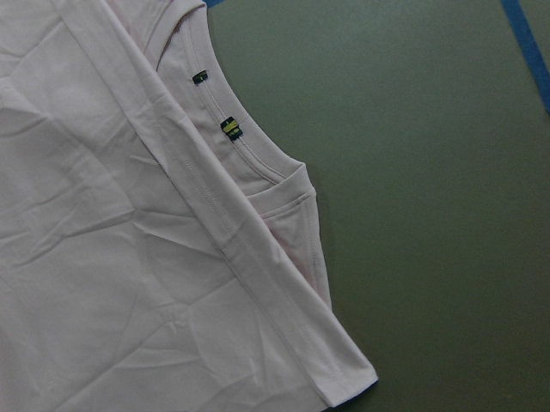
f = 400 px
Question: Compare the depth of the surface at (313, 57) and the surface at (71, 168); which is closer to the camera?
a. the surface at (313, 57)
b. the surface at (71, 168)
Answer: a

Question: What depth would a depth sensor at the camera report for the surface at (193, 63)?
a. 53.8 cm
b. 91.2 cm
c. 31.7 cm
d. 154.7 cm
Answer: c

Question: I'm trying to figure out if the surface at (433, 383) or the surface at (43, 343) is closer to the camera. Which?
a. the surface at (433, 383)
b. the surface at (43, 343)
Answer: a

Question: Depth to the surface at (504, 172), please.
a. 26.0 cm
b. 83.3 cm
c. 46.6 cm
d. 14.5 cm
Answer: a

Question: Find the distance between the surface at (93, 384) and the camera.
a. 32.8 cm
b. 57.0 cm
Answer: a

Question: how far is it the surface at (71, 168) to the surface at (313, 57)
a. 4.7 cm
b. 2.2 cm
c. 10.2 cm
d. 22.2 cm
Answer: d

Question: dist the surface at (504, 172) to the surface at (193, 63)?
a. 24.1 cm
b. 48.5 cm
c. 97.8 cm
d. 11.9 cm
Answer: a

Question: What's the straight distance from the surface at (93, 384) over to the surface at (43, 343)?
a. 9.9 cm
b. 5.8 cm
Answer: b

